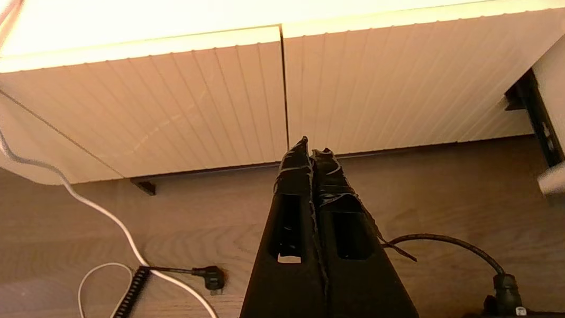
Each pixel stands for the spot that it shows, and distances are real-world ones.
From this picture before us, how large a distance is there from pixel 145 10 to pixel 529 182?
83.6 centimetres

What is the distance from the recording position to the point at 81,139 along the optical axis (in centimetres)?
47.7

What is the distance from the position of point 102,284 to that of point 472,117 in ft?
2.767

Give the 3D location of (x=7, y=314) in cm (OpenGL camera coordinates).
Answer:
(-64.6, -36.3, -76.5)

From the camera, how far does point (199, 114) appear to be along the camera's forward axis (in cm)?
45.1

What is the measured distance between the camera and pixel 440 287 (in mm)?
691

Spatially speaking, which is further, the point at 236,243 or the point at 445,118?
the point at 236,243

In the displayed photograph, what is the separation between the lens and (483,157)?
2.621 feet

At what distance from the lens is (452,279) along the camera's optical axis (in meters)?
0.696

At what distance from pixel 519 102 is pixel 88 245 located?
93.7 centimetres

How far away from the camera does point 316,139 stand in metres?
0.558

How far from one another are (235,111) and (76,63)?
187 mm

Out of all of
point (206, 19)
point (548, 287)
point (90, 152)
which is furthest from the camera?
point (548, 287)

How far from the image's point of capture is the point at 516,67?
1.412ft

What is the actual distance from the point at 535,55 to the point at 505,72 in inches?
1.36

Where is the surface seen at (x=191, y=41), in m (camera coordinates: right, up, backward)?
(-0.090, 0.116, -0.339)

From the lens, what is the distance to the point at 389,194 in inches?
30.67

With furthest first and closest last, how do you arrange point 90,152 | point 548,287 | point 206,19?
point 548,287
point 90,152
point 206,19

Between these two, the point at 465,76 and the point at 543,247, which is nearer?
the point at 465,76

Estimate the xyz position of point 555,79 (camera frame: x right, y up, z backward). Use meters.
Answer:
(0.326, 0.095, -0.416)

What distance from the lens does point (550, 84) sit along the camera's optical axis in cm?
42.3

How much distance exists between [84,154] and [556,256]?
35.99 inches

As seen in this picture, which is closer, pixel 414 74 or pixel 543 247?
pixel 414 74
